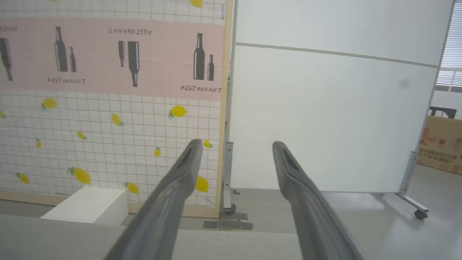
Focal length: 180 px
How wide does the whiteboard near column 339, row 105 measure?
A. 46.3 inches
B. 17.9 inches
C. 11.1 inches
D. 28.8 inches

D

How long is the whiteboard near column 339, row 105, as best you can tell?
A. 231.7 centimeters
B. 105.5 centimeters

B

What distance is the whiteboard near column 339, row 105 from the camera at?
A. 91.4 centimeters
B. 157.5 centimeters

A

